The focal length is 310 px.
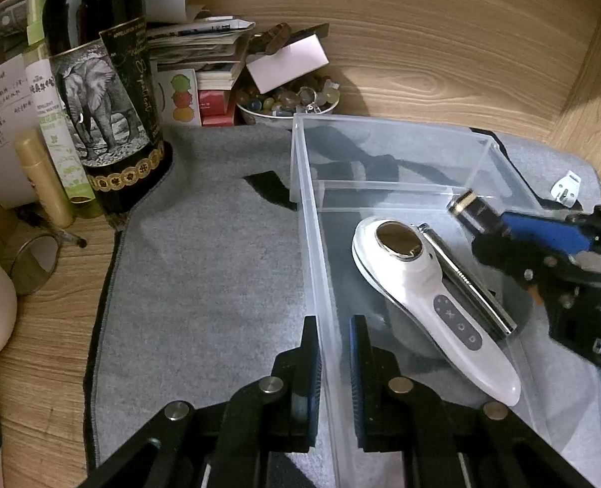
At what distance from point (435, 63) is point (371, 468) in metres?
0.421

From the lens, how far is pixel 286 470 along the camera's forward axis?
124 mm

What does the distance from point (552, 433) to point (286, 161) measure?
0.305m

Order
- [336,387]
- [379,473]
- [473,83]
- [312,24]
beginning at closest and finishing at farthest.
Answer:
[336,387] < [379,473] < [312,24] < [473,83]

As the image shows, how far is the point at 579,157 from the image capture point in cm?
31.4

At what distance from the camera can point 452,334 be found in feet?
0.501

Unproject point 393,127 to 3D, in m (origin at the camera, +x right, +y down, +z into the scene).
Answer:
(0.064, -0.082, 0.197)

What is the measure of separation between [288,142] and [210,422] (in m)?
0.239

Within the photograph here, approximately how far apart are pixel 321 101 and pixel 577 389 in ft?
1.110

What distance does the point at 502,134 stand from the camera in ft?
1.138

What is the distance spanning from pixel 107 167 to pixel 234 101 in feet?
0.455

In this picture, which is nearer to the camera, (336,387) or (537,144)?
(336,387)

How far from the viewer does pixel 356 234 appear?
18.2cm

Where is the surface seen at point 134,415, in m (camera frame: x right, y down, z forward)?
(-0.098, 0.096, 0.137)

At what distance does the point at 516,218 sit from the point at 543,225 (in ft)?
0.055

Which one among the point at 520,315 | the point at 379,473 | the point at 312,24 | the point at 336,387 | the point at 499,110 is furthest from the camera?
the point at 499,110

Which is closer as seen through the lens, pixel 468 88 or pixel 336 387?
pixel 336 387

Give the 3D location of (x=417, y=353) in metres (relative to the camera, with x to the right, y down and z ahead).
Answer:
(0.069, 0.066, 0.167)

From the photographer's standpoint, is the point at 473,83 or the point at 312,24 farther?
the point at 473,83

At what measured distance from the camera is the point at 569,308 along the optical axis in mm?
80

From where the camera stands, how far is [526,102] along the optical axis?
347 millimetres

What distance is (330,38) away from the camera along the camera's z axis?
29.4 cm

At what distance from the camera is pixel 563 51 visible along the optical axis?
26.4 cm
